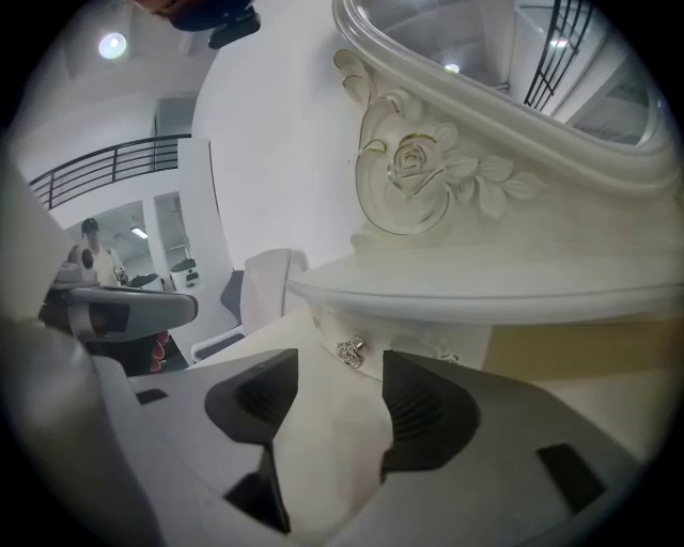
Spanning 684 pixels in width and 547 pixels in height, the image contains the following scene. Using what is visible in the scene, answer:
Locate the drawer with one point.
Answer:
[412, 341]

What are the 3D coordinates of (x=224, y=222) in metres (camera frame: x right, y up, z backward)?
(-0.756, 0.299, -0.887)

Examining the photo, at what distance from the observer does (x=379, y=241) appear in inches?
8.37

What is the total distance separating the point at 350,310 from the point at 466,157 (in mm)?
184

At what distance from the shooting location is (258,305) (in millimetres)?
544

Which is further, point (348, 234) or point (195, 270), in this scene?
point (195, 270)

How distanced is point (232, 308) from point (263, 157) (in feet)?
2.951

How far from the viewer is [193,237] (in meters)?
0.825

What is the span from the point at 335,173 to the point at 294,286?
24.2 cm

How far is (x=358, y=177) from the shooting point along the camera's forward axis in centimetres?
20.0

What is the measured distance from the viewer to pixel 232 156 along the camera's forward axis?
0.581 m

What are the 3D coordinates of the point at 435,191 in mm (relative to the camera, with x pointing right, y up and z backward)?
(98, 82, -147)

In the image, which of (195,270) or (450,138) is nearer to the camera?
(450,138)

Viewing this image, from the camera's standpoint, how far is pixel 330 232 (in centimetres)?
33.2

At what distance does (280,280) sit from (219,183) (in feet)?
3.038

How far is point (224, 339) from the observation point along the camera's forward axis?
24.11 inches

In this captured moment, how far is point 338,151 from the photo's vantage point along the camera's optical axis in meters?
0.261
